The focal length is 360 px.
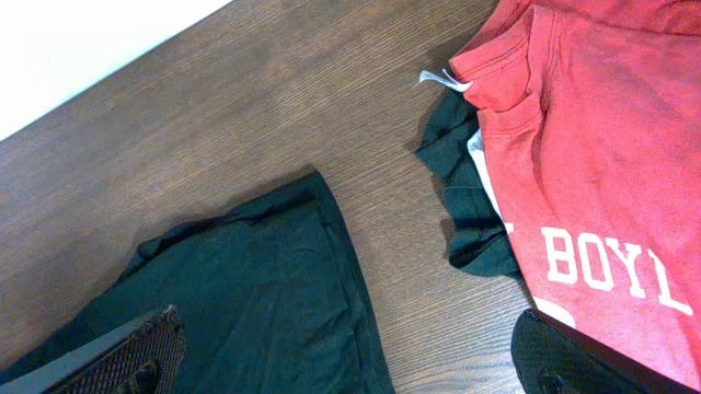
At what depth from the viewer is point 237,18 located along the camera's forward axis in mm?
358

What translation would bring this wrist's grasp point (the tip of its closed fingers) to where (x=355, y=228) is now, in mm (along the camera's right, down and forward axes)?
(7, -6, 225)

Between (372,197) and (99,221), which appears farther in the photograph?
(99,221)

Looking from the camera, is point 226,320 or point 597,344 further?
point 226,320

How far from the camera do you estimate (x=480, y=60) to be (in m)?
0.28

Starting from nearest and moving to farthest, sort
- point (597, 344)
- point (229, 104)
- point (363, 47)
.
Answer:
point (597, 344)
point (363, 47)
point (229, 104)

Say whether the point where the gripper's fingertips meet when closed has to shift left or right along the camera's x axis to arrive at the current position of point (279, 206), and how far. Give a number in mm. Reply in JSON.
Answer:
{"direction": "left", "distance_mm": 63}

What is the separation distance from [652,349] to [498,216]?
13.8 centimetres

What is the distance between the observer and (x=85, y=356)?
0.211 ft

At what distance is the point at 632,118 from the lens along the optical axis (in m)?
0.26

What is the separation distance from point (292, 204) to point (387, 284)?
11.2 cm

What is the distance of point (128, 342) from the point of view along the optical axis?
0.07m

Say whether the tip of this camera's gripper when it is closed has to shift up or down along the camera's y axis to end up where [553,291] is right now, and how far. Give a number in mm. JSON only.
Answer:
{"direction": "down", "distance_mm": 38}

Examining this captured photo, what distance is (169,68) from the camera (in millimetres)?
369

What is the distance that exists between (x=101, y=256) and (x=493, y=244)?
0.38 meters

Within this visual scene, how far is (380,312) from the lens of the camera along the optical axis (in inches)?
12.20

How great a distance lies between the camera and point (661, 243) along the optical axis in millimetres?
253

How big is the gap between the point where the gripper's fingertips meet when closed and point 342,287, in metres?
0.23

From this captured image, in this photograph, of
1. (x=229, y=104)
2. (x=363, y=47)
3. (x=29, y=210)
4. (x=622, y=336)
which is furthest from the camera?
(x=29, y=210)

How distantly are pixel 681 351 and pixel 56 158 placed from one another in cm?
59.2

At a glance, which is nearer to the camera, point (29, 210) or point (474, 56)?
point (474, 56)

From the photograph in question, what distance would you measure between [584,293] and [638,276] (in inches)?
1.44

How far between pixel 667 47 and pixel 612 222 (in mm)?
137

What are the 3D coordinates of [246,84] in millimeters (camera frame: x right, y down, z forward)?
(-99, -110, 351)

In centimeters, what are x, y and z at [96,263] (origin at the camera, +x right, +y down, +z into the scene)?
(-26.2, 7.0, 36.9)

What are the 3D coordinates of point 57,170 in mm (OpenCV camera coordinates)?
(-319, -29, 387)

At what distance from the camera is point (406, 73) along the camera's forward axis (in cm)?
32.1
